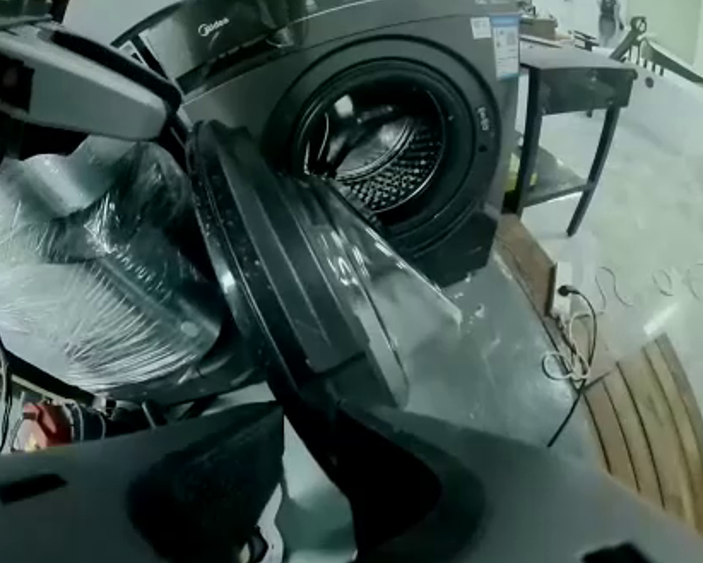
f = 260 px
(1) What's the depth to pixel [283, 168]?
A) 0.133m
B) 0.435m
C) 0.240m
D) 0.788m
Solution: B)
(2) is pixel [324, 69] behind pixel [414, 230] depth-wise
A) Yes
B) No
Solution: B)
(3) Check if pixel [546, 245] is closer to camera than pixel [230, 103].
A) No
B) Yes
Solution: A)
(4) the depth at pixel [440, 199]?
A) 1.157m
B) 0.587m
Solution: B)
(5) What's the straight distance from pixel [324, 69] over to pixel [532, 423]?
A) 0.873m
B) 3.290m
C) 1.695m
D) 6.389m
Solution: A)
(6) Compute the depth of pixel [532, 423] in camera coordinates.
A) 0.556m
B) 0.882m
Solution: A)
